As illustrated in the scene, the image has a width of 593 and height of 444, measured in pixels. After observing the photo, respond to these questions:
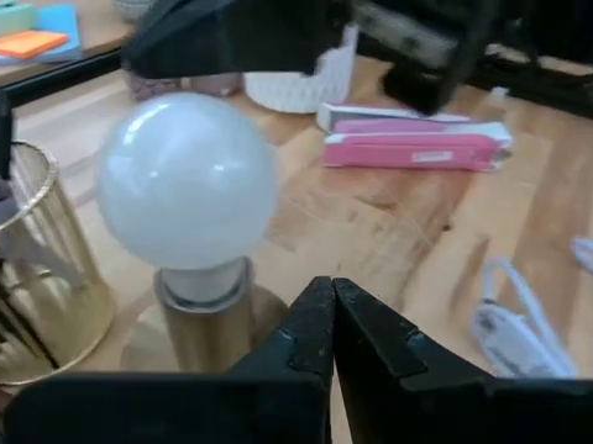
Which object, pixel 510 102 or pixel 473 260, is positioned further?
pixel 510 102

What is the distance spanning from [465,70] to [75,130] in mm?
371

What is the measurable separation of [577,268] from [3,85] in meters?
0.561

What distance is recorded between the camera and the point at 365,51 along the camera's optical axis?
577 mm

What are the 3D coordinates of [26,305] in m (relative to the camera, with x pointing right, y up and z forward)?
(-0.122, -0.038, 0.174)

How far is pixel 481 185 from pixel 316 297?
1.047 feet

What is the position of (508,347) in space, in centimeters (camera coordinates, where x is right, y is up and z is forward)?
(12.0, -7.1, 22.9)

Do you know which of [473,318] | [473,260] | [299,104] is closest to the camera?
[473,318]

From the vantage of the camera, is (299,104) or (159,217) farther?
(299,104)

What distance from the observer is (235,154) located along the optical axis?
12.5 centimetres

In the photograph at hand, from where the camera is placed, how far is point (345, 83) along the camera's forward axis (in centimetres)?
43.5

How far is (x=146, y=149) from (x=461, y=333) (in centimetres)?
21.3

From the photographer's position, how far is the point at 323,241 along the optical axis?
0.972 feet

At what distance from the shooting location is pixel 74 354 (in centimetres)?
20.9

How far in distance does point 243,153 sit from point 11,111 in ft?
0.429

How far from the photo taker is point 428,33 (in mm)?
151

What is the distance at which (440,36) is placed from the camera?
0.149 m

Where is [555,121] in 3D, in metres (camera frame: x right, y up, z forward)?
(0.294, 0.114, 0.463)

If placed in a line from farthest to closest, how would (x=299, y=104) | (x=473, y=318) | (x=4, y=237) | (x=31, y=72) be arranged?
(x=31, y=72) → (x=299, y=104) → (x=473, y=318) → (x=4, y=237)

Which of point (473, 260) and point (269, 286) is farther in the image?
point (473, 260)

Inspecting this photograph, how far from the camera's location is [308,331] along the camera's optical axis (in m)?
0.072

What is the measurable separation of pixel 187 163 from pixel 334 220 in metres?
0.207

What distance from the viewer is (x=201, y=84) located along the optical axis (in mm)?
445
